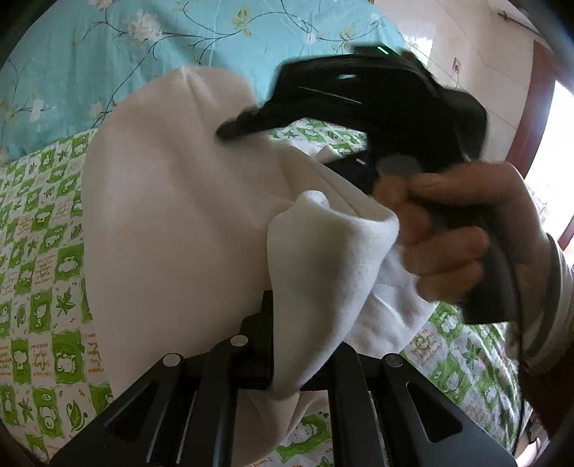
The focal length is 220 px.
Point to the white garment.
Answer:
(172, 230)

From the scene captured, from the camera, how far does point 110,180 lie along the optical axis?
0.367 ft

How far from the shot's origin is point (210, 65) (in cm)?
29.3

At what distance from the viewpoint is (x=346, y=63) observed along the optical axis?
84 mm

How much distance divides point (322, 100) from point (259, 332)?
118 millimetres

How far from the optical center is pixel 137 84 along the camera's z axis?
0.253 metres

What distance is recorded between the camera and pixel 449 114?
7.7 cm

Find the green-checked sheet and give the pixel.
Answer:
[43, 252]

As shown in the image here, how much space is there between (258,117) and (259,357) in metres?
0.125

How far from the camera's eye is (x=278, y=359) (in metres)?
0.072

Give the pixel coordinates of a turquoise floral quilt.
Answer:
(108, 54)

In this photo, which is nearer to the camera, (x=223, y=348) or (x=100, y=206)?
(x=223, y=348)

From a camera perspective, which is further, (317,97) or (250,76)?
(250,76)

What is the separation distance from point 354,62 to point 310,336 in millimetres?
129

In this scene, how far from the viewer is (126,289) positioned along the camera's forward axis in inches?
3.85

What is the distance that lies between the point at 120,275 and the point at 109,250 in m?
0.017

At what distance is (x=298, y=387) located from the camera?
0.219ft

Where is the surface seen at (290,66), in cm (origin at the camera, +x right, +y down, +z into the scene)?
(0.4, -9.0, 8.8)

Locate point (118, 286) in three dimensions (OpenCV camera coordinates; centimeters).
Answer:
(-9.0, 2.5, 9.6)

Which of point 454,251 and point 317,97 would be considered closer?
point 454,251
